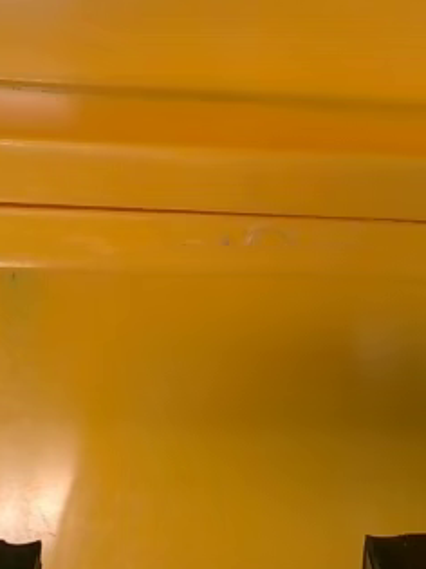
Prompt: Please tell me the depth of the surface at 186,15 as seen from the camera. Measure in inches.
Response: Approximately 8.1 inches.

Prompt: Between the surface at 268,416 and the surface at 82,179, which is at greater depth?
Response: It's the surface at 268,416.

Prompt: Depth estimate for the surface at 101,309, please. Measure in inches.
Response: I'd estimate 9.4 inches.

